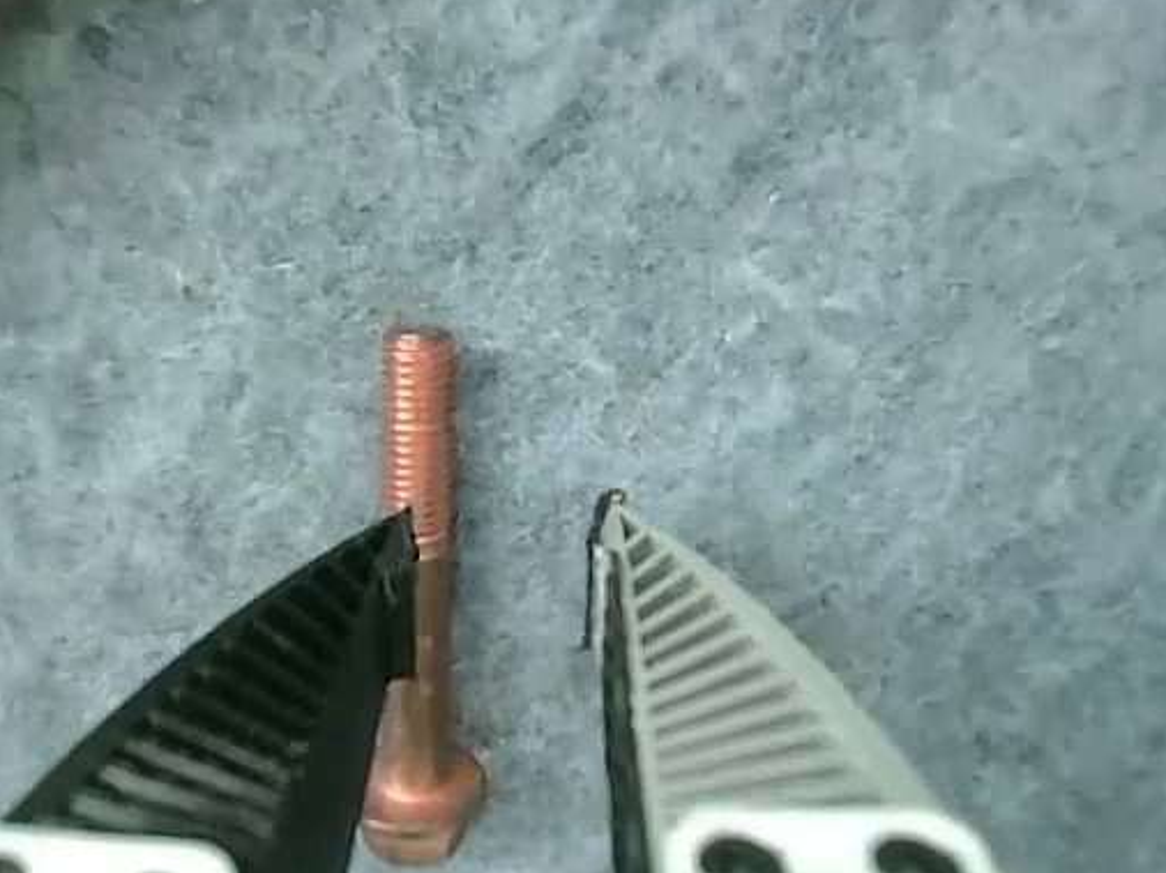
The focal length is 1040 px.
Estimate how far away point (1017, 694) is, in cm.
14.6
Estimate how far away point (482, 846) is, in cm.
16.2
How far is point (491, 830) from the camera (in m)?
0.161
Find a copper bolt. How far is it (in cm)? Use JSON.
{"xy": [425, 786], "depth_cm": 14.8}
